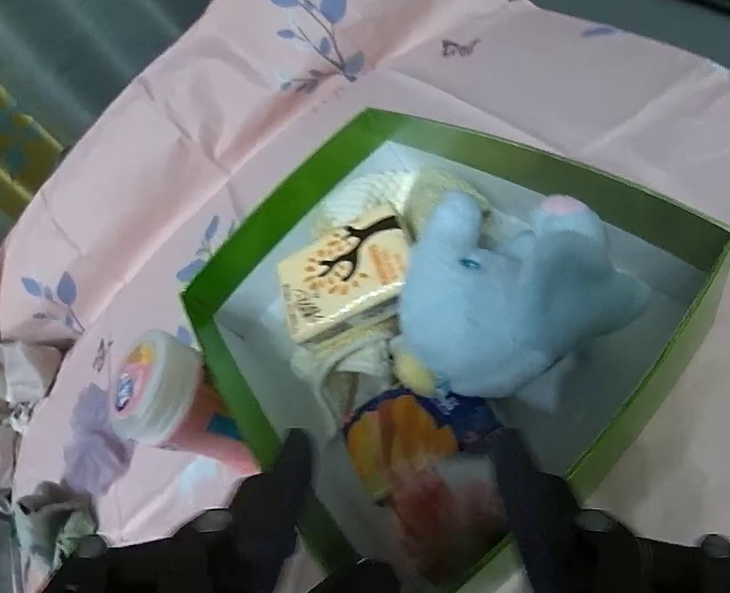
**which is nearer, the spot at (x=437, y=399) or the spot at (x=587, y=33)**
The spot at (x=437, y=399).

**the spot at (x=707, y=451) further than 10 cm from cam
Answer yes or no.**
Yes.

**Camera distance of the spot at (x=168, y=352)? (in cm) Roughly is fine.**
21 cm.

**which is nearer, the spot at (x=408, y=135) or the spot at (x=461, y=244)**
The spot at (x=461, y=244).

**distance from camera to the spot at (x=462, y=8)? (in cm) Roughly is fine.**
51 cm.

